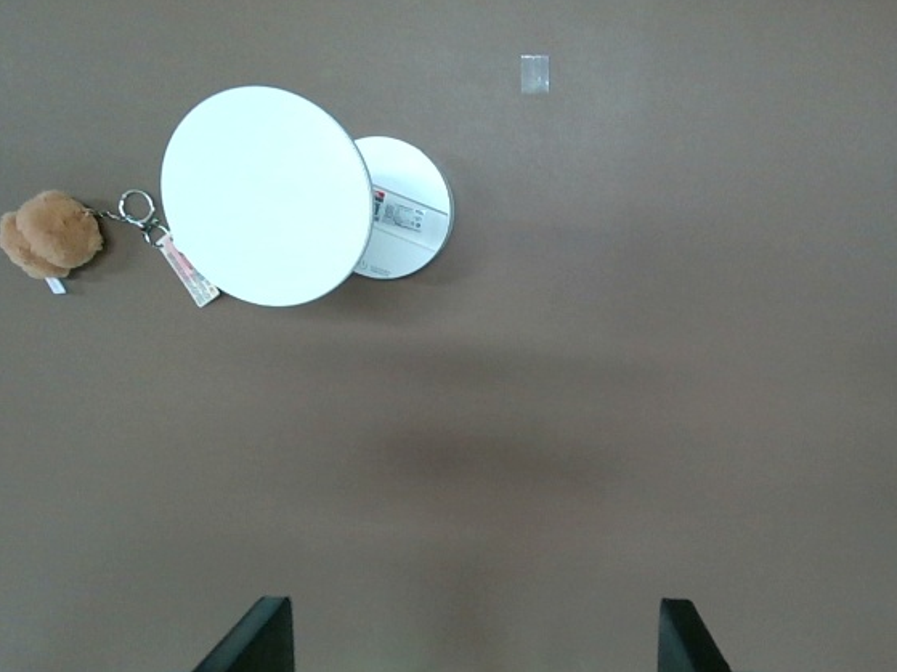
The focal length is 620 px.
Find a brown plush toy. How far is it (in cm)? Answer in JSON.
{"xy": [50, 238], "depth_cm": 52.1}
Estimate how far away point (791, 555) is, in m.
0.66
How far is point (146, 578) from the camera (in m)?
0.65
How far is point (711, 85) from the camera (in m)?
0.53
